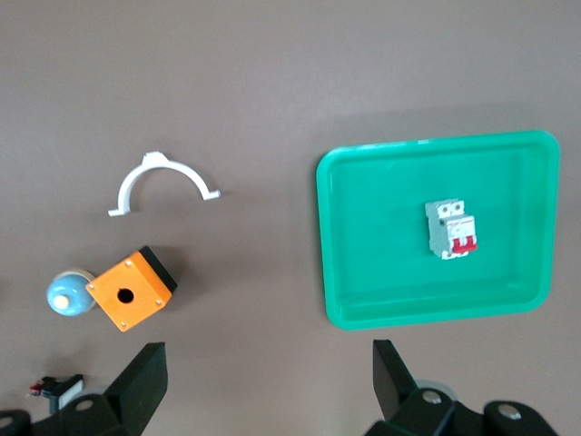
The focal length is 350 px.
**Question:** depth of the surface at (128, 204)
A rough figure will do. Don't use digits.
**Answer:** Forty-nine centimetres.

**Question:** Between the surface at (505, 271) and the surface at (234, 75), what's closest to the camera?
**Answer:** The surface at (234, 75).

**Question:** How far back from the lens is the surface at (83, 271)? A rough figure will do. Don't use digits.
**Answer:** Fifty-one centimetres.

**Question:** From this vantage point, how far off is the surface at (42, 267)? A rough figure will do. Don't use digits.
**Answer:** Fifty-one centimetres.

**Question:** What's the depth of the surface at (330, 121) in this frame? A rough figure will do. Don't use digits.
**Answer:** Forty-eight centimetres.

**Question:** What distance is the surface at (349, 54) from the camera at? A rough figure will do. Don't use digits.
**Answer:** Forty-six centimetres.

